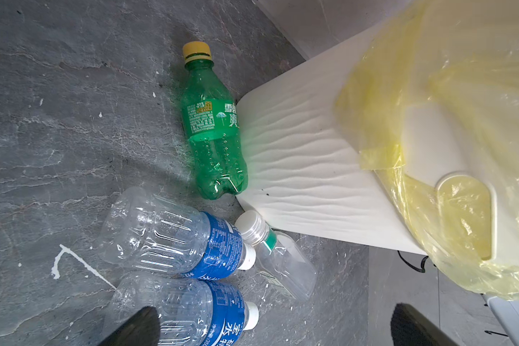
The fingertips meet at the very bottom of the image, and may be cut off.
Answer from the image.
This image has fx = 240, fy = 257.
Input: I need the approach-axis distance from the fingertips to the yellow cap at pixel [196, 50]. Use a full sentence.
Output: For the fingertips to be even with the yellow cap at pixel [196, 50], the arm must advance 234 mm.
Input: Gripper-to-blue label at pixel [225, 330] alignment offset, please. Use a full sentence.
Output: In its own frame, the gripper should go toward the blue label at pixel [225, 330] by 50 mm left and 145 mm down.
Input: Based on this wrist cam shot, is the yellow cap at pixel [196, 50] left of where the TCP is now? Yes or no?
Output: yes
Input: Relative to the gripper, how far over to the left or right is the green bottle at pixel [209, 109]? Use a full sentence.
Output: The sideways correction needed to align the end effector with the green bottle at pixel [209, 109] is 67 mm left.
Input: wrist cam: the green bottle at pixel [209, 109] above or below the jaws' center line, how far
Use a full sentence.
Output: The TCP, moving up or down in the tool frame to center on the green bottle at pixel [209, 109], needs to go 40 mm up.
Input: How far is it, along the gripper's heading, from the fingertips to the green bottle at pixel [209, 109]? Use a full sentence.
Output: Looking down the gripper's axis, the fingertips are behind the green bottle at pixel [209, 109] by 196 mm.
